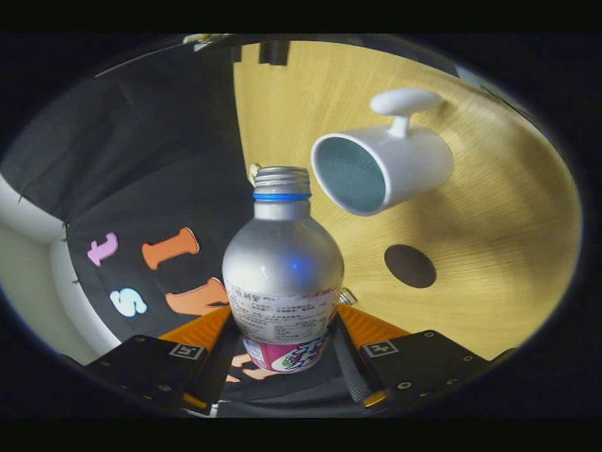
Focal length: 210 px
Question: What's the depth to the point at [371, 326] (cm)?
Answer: Estimated at 10.0 cm.

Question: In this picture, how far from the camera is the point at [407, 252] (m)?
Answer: Roughly 0.201 m from the viewpoint.

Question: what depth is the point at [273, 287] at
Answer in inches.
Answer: About 3.2 in.

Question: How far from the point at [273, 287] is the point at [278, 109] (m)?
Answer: Around 0.294 m.

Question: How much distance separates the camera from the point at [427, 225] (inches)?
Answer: It's about 6.3 in away.

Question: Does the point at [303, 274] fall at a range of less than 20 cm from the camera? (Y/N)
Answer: Y

